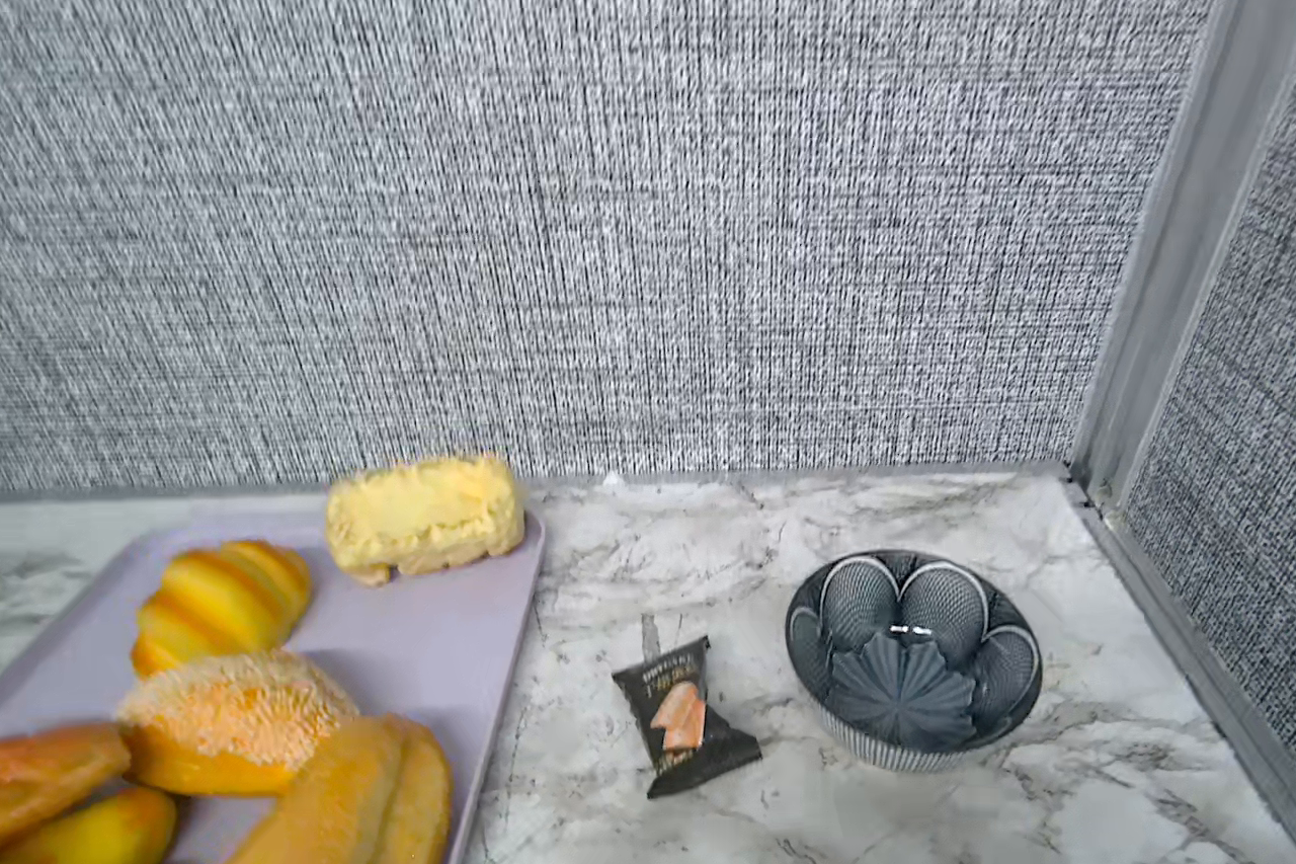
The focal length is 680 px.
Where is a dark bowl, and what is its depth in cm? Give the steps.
Position in the image: (909, 645)
Opposite edges: (822, 706), (1006, 596)
Size in pixels = sqrt((1006 - 822)**2 + (706 - 596)**2) = 214 px
True size ~ 10.3 cm
Depth = focal length * true size / size in pixels = 680 * 10.3 / 214 = 32.7 cm
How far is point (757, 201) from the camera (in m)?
0.407
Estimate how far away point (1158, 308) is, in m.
0.433
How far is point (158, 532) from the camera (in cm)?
40.9
